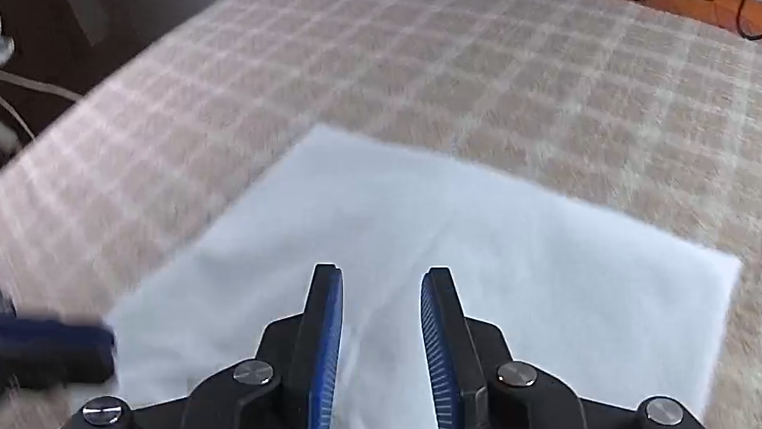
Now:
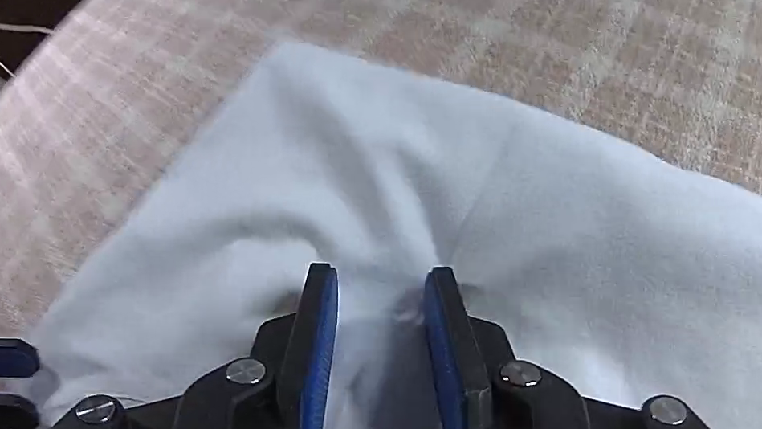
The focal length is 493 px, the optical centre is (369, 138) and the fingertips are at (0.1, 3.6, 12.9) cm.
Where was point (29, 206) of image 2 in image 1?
[78, 238]
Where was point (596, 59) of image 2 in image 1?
[545, 147]
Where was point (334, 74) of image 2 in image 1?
[351, 150]
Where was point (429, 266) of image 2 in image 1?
[426, 269]
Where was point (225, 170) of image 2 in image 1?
[261, 221]
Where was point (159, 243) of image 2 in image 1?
[205, 275]
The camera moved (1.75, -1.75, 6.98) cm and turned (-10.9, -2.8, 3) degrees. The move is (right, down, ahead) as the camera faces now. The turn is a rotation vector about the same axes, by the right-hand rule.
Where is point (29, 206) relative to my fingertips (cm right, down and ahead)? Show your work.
In image 1: (78, 238)
Lens distortion: too large to triangulate
Estimated depth ≈ 24.4 cm
Right of the camera ≈ -20.6 cm
Down from the camera ≈ 4.1 cm
From the fingertips = (right, down, depth) - fingertips = (-20.6, 4.1, 24.4) - (0.1, 3.6, 12.9) = (-20.7, 0.5, 11.5) cm
Would closing now pinch that exact spot? no
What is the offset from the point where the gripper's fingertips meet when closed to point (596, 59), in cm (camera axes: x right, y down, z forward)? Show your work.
In image 1: (545, 147)
Lens distortion: too large to triangulate
Estimated depth ≈ 17.6 cm
Right of the camera ≈ 8.9 cm
Down from the camera ≈ -3.1 cm
From the fingertips = (right, down, depth) - fingertips = (8.9, -3.1, 17.6) - (0.1, 3.6, 12.9) = (8.8, -6.7, 4.7) cm
Would closing now pinch that exact spot? no
